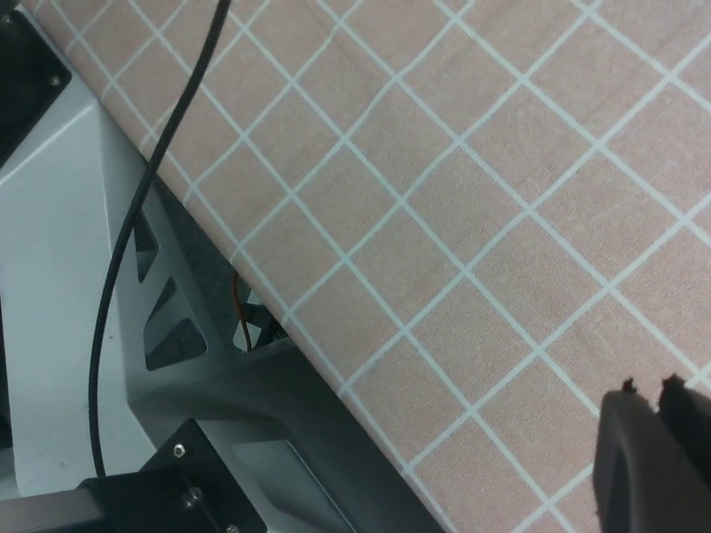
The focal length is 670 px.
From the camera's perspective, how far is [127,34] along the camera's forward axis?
16.78 inches

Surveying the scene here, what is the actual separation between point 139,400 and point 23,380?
0.254 ft

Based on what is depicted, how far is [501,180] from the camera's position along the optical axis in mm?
305

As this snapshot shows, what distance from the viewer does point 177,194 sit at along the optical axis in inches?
15.27

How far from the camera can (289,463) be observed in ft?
1.703

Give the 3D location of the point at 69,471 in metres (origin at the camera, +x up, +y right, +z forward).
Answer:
(-0.135, -0.187, 0.447)

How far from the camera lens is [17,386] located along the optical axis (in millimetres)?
471

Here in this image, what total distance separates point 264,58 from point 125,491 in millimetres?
234

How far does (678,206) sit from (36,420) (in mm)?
417

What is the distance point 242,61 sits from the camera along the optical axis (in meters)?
0.383

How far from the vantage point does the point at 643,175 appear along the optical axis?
10.99 inches

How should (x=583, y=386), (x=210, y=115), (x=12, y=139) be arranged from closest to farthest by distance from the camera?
(x=583, y=386) < (x=210, y=115) < (x=12, y=139)

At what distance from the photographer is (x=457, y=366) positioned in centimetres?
30.0

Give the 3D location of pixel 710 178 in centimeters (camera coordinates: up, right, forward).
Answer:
(3.6, 14.3, 26.8)

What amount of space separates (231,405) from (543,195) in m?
0.361

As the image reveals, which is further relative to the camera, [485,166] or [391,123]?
[391,123]

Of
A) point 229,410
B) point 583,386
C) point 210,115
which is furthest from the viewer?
point 229,410

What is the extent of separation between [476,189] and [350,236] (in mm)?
67

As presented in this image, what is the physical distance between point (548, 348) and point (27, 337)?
14.19 inches

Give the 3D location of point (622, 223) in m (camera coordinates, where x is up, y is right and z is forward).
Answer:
(0.018, 0.112, 0.279)

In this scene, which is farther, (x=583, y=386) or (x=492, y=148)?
(x=492, y=148)

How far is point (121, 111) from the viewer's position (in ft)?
1.366

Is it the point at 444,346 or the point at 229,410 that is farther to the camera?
the point at 229,410
